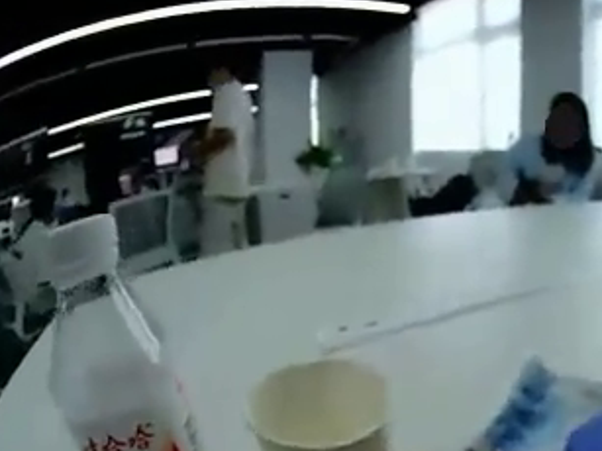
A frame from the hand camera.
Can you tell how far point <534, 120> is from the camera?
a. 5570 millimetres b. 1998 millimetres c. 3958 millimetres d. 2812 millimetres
d. 2812 millimetres
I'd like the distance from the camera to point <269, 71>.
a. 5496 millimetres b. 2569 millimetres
a. 5496 millimetres
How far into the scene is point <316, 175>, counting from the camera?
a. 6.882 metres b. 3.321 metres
b. 3.321 metres
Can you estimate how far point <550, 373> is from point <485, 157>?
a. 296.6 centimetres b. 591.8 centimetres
a. 296.6 centimetres
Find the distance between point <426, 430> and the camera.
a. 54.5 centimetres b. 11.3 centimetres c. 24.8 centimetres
c. 24.8 centimetres
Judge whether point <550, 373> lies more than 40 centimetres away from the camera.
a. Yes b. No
b. No
